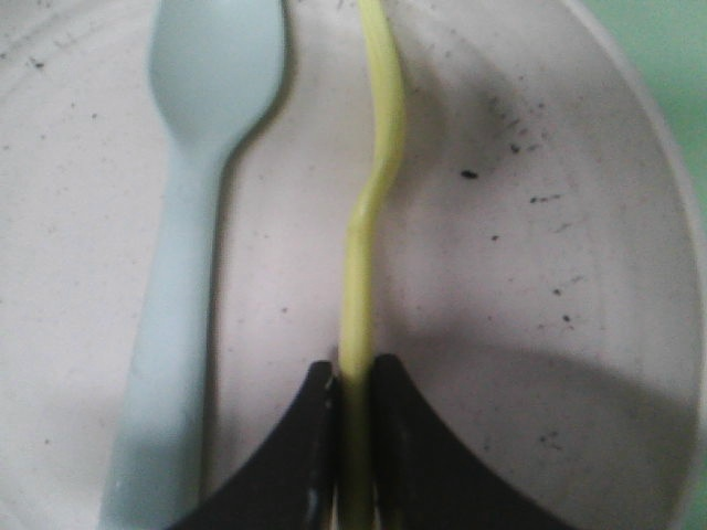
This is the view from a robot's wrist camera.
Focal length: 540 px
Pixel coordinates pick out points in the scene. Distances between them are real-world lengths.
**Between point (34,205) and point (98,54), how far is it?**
about 40 millimeters

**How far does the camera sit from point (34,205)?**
about 132 millimeters

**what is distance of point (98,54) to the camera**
about 132 millimeters

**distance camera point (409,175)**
about 134 millimeters

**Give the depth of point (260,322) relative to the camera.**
about 131 millimeters

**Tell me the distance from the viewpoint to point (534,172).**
about 134 millimeters

